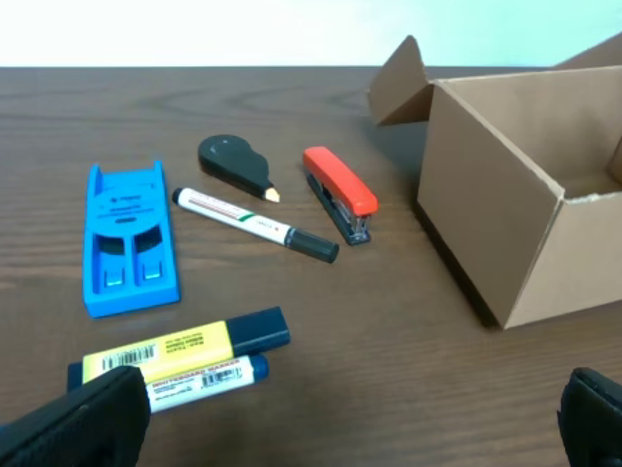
Question: Which one's nearer, the surface at (351, 233) or the surface at (347, 112)?
Answer: surface at (351, 233)

Question: Of the surface at (245, 426) and the surface at (525, 108), which is a longer way from the camera?
Answer: surface at (525, 108)

Question: Under 490mm from the camera, the surface at (50, 387)? Reply YES or NO.
Answer: YES.

